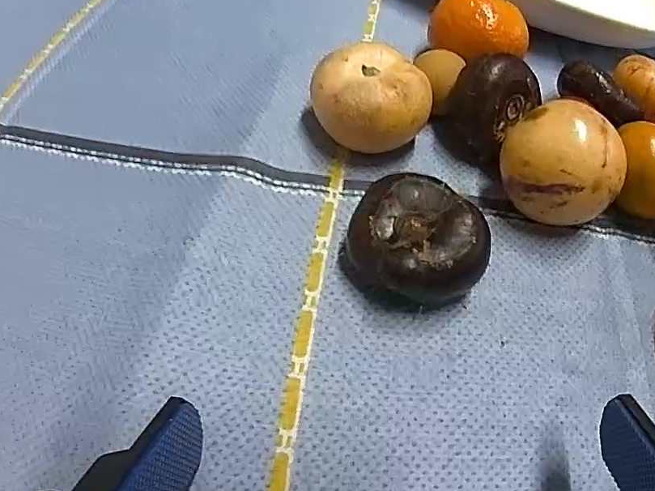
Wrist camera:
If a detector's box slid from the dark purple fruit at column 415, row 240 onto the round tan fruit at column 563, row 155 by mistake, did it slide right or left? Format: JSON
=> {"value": "right"}
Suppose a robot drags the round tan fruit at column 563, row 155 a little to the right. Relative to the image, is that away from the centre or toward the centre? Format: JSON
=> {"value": "away from the centre"}
